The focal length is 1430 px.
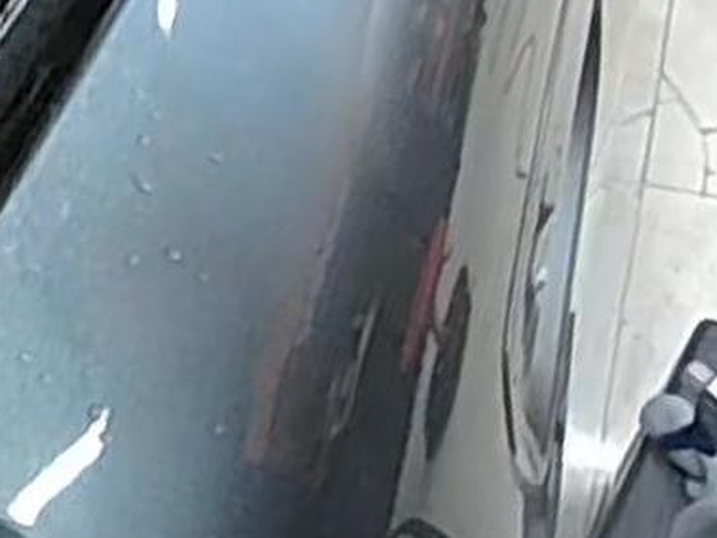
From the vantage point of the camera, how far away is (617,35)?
198.6cm

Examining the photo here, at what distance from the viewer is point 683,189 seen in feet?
5.959

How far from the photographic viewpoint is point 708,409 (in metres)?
0.822

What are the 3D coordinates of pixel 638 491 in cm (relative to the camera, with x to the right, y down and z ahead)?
(20.8, 16.5, 106.4)

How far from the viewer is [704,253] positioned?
1.771 metres

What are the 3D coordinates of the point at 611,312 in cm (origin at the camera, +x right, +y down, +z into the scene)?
(30.2, 5.2, 170.6)

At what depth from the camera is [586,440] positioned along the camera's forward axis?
1657 millimetres

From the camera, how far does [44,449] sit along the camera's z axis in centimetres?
30.2

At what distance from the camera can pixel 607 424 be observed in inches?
65.94

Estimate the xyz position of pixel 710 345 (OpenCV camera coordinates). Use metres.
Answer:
(0.297, 0.064, 1.209)

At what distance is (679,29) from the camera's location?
1.996m

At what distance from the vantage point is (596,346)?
1.687m
